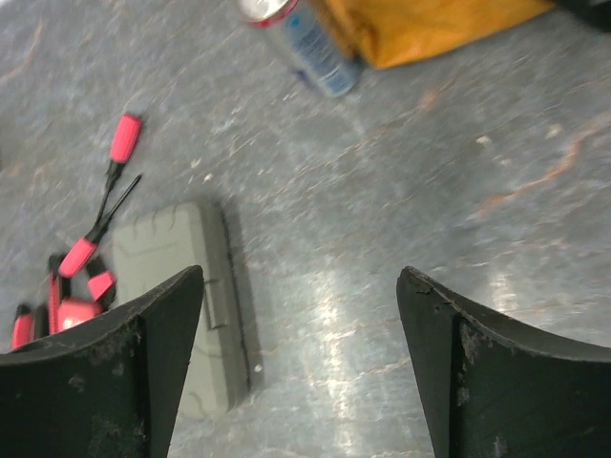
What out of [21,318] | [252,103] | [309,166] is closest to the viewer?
[309,166]

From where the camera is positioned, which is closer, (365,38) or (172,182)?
(365,38)

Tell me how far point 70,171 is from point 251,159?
0.28m

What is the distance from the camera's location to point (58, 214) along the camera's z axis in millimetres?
498

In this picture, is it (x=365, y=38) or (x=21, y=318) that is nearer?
(x=365, y=38)

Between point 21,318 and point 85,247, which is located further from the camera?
point 21,318

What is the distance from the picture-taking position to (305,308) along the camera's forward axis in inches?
13.77

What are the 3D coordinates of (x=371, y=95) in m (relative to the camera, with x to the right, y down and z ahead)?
(0.061, -0.120, 0.334)

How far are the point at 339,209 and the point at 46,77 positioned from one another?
0.48 meters

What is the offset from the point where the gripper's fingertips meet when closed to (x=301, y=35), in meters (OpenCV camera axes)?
(0.000, -0.148, 0.100)

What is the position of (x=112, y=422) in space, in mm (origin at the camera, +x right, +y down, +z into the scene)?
(-40, 40, 77)

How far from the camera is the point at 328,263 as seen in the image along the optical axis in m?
0.34

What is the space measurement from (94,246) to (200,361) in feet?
0.74

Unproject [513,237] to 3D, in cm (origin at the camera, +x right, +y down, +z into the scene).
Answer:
(16.0, 0.5, 28.4)

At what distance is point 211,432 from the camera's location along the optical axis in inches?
15.18

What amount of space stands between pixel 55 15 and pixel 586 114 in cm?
64.5

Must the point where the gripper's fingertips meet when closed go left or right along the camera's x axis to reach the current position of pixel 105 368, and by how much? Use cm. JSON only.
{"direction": "left", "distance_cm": 3.8}

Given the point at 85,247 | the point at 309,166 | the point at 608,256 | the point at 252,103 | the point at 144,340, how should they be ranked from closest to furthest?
the point at 144,340
the point at 608,256
the point at 309,166
the point at 252,103
the point at 85,247

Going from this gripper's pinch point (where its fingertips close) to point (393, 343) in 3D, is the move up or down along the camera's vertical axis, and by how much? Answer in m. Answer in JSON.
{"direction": "down", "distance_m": 0.079}

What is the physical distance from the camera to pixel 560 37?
278mm

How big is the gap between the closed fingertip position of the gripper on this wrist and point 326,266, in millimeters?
196

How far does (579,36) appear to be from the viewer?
273 mm

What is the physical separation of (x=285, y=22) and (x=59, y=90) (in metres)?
0.43

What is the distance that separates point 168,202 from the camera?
422mm

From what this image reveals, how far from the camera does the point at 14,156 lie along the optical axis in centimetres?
54.4

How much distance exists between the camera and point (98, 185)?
0.47 m
